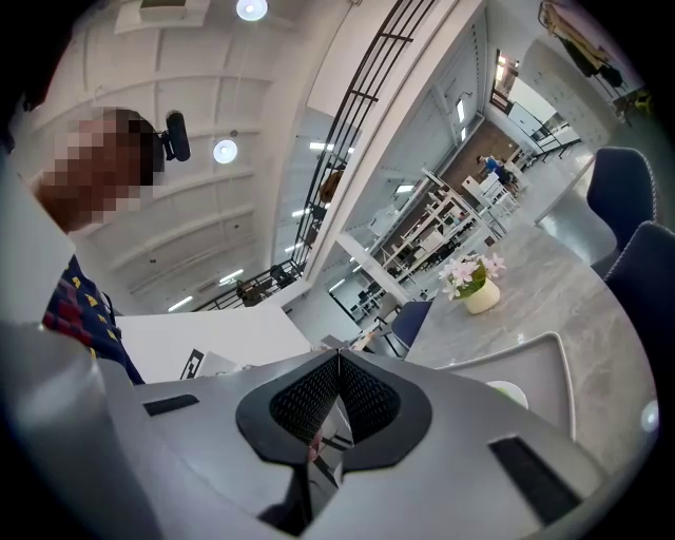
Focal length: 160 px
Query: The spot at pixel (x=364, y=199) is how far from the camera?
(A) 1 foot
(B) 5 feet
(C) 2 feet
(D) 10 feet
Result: D
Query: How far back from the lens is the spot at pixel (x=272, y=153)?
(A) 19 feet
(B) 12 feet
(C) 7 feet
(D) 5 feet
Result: B
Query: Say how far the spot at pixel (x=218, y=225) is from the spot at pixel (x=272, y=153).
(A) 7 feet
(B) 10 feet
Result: B
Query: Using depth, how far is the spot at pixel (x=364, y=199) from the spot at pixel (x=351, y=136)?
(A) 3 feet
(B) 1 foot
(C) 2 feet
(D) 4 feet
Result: D
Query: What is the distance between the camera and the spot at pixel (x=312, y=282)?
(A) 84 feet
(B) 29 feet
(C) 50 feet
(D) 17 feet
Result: D
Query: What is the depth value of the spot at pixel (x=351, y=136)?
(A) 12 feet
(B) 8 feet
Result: B
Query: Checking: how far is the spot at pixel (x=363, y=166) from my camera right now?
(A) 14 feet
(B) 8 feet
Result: B
